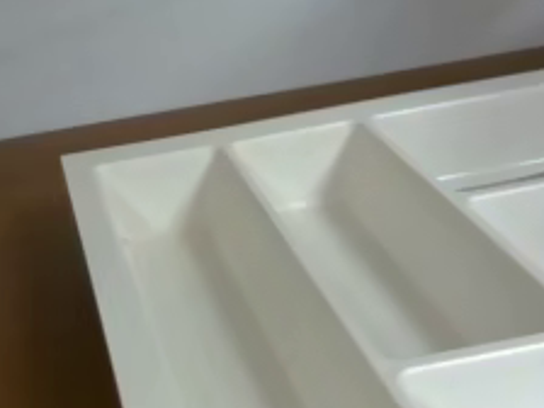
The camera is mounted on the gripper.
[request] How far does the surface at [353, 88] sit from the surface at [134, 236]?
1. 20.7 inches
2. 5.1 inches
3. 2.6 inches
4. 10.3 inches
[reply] 4. 10.3 inches
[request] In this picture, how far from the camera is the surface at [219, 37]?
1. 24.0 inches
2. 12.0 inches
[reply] 1. 24.0 inches
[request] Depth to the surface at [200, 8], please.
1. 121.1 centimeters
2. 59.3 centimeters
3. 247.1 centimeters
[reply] 2. 59.3 centimeters
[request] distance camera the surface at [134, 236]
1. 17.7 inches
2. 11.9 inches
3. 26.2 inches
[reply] 1. 17.7 inches
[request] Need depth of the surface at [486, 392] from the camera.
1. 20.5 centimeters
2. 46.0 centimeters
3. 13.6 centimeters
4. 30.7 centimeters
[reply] 4. 30.7 centimeters
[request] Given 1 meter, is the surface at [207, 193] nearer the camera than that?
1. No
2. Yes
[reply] 2. Yes
